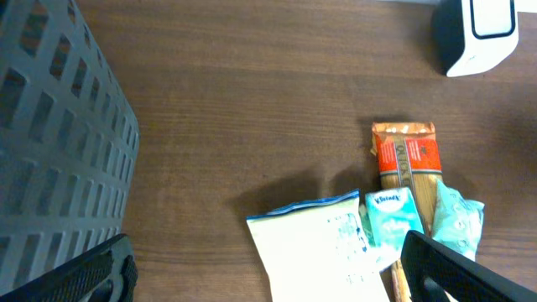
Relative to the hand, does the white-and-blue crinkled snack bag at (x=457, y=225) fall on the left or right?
It's right for the white-and-blue crinkled snack bag at (x=457, y=225).

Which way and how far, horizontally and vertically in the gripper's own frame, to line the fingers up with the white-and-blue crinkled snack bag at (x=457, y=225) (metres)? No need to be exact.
The alignment correction needed for the white-and-blue crinkled snack bag at (x=457, y=225) in the tool frame is 0.22 m to the right and 0.14 m down.

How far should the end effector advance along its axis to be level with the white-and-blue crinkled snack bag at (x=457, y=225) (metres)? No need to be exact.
Estimated 0.17 m.

